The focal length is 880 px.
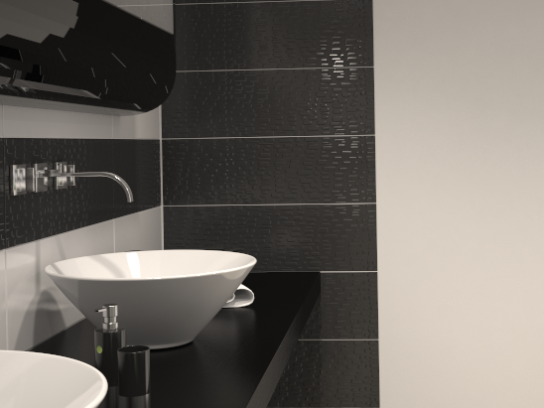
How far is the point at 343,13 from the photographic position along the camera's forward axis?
11.7 ft

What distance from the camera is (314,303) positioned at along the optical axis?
3.35 meters

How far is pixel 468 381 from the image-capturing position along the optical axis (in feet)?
11.8

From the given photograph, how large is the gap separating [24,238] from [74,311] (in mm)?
440

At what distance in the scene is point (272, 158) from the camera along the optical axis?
3.64 metres

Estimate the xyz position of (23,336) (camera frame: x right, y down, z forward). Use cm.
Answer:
(-64, 34, 236)

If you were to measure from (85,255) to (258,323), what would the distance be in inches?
23.7

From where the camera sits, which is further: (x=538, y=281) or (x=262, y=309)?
(x=538, y=281)

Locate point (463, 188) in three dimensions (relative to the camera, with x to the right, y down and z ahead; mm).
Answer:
(779, -64, 3550)

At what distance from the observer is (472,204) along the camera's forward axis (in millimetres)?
3551

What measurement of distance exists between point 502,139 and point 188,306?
179 centimetres

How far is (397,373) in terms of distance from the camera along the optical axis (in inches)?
143

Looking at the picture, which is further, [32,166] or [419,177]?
[419,177]

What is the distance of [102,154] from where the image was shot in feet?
9.75

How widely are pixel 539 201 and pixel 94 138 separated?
5.84 feet

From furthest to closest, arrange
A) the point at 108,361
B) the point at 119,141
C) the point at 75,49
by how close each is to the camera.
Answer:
the point at 119,141 → the point at 75,49 → the point at 108,361

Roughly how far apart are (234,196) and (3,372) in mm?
2318

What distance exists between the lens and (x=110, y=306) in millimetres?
1821

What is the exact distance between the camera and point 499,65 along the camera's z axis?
3.49 m

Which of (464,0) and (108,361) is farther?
(464,0)

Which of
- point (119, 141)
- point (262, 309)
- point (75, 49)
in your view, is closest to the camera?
point (75, 49)

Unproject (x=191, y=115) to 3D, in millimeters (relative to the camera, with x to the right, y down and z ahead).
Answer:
(-336, -369, 3677)

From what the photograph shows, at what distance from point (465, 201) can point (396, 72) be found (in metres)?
0.59
